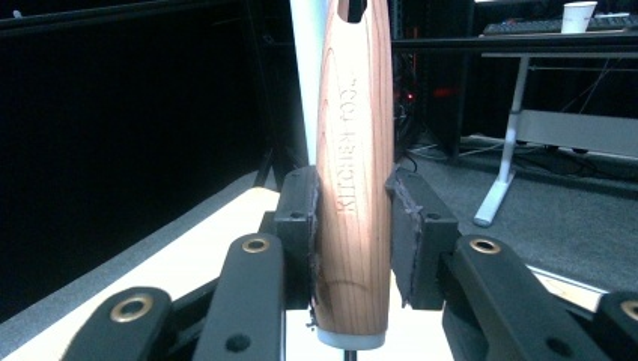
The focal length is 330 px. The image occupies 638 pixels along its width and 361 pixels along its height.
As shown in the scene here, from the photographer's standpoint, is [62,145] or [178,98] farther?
[178,98]

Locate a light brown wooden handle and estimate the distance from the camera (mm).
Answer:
(354, 173), 92 mm

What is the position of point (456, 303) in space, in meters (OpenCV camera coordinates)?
(0.030, 0.027, 0.071)

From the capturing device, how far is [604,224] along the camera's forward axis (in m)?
1.311

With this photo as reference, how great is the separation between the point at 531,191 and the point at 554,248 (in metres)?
0.395

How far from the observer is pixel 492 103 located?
185.5cm

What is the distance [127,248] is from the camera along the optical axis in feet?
4.225

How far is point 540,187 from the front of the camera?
157.3 cm

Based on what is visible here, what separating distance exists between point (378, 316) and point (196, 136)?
1435mm

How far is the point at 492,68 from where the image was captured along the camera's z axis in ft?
5.780

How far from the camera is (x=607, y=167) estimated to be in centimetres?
162.2

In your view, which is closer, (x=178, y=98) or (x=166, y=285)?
(x=166, y=285)

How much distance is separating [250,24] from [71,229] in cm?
96.9

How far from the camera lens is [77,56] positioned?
987 millimetres

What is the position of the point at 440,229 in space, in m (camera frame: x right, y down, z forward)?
(0.027, 0.011, 0.073)

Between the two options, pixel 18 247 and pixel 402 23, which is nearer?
pixel 18 247

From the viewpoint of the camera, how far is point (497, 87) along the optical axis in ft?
5.905

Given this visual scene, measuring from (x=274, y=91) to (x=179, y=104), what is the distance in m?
0.392
